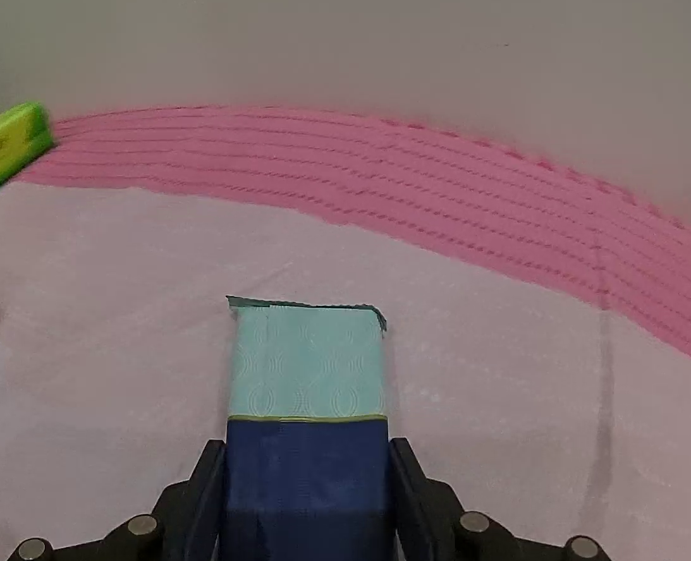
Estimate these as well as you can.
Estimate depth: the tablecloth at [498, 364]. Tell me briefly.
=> 146 mm.
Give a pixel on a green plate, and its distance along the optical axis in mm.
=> I don't see a green plate.
